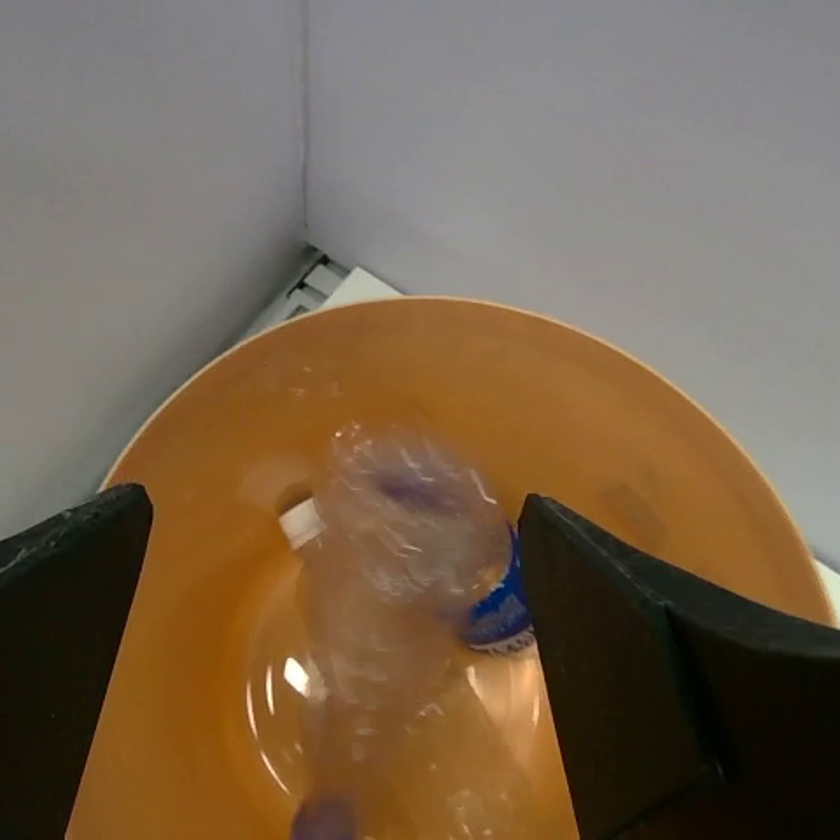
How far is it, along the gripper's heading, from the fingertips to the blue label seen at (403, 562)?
8.1 centimetres.
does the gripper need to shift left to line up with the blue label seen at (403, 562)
No.
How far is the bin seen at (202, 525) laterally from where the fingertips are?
6.0 centimetres to the left.
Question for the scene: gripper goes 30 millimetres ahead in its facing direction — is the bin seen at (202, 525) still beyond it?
Yes.
